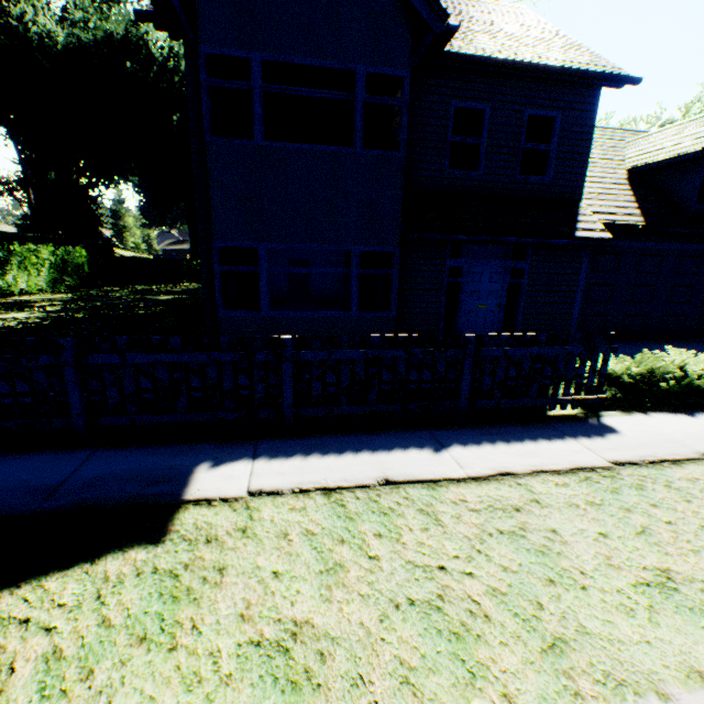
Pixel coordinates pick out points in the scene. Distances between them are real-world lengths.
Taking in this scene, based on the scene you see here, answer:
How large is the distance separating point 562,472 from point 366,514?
2.27m

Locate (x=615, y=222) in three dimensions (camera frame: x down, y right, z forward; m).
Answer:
(-3.63, 7.40, 9.88)

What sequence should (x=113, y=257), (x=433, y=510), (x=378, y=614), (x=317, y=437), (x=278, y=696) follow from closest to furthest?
(x=278, y=696), (x=378, y=614), (x=433, y=510), (x=317, y=437), (x=113, y=257)

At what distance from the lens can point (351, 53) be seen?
23.1 ft

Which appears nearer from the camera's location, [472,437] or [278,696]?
[278,696]

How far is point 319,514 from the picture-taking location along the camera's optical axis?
3.09 m

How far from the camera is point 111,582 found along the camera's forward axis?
94.2 inches

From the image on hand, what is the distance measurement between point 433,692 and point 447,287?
9.32 m

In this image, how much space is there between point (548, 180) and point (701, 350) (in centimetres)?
666

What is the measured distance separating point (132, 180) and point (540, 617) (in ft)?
214

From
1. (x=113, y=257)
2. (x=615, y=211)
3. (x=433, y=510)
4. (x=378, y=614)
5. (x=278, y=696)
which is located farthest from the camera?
(x=113, y=257)

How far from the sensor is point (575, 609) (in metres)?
2.29

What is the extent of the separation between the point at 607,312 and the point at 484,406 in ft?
28.0

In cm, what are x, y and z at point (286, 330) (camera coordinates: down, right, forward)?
(-50, -153, 822)

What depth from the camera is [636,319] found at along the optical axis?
11.2 m

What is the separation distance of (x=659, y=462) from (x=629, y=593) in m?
2.36

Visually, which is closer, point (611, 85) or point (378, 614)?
point (378, 614)

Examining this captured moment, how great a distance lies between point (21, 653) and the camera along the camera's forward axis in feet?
6.41

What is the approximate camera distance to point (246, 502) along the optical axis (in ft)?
10.5

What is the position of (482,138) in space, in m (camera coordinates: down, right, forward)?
(-5.43, 3.31, 8.94)

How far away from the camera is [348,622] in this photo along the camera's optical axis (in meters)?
2.18

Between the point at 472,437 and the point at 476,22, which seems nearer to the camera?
the point at 472,437

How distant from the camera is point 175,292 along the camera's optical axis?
21641 millimetres
